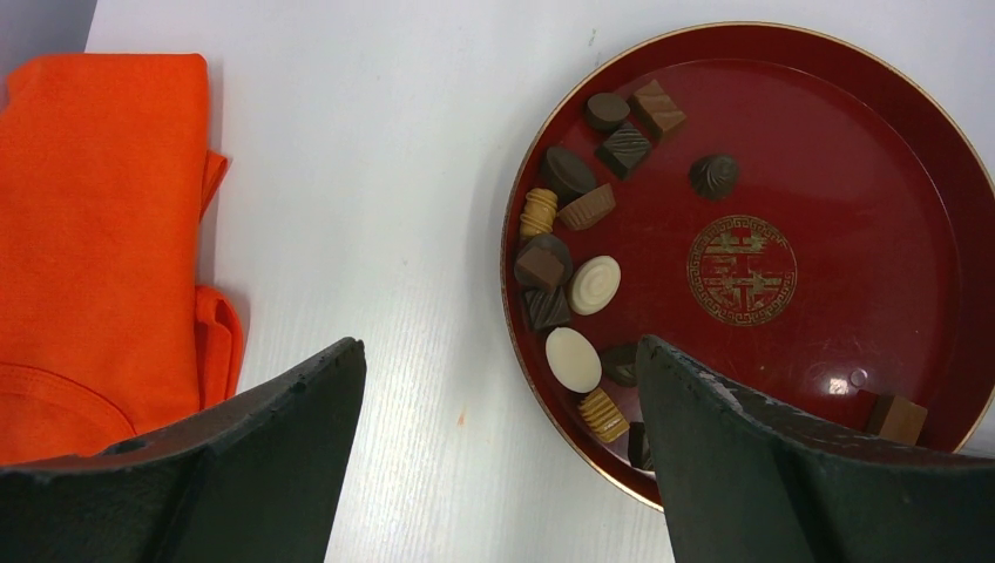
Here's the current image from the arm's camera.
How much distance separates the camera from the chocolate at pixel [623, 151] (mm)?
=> about 310 millimeters
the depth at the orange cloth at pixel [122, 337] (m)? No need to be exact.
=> about 0.29 meters
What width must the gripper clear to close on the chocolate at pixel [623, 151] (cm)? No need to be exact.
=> about 3 centimeters
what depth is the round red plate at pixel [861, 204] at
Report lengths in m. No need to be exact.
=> about 0.32 meters
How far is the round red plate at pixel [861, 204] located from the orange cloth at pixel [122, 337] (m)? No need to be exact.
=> about 0.46 meters
